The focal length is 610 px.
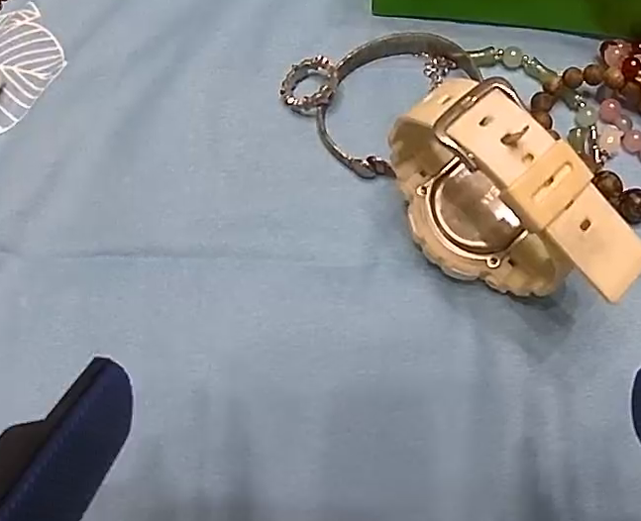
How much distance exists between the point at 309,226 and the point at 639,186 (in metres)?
0.116

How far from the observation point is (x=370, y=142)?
20.8 cm

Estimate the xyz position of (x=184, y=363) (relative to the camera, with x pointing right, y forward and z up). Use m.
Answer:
(-0.043, 0.187, -0.033)

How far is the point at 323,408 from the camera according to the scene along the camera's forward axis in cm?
17.7

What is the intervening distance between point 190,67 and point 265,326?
0.361ft

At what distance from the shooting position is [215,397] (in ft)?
0.597

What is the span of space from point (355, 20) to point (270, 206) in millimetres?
87

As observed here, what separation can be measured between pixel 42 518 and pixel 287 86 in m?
0.176

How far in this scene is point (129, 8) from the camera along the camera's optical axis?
9.72 inches

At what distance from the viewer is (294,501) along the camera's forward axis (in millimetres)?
168

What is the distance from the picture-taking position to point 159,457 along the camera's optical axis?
0.581 feet

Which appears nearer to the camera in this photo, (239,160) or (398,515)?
(398,515)

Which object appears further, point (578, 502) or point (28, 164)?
point (28, 164)

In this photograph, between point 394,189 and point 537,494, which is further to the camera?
point 394,189

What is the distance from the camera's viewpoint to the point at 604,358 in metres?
0.171

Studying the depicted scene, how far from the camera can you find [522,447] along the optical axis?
0.166 meters

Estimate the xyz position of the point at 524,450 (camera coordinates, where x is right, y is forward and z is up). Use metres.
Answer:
(0.058, 0.165, -0.057)
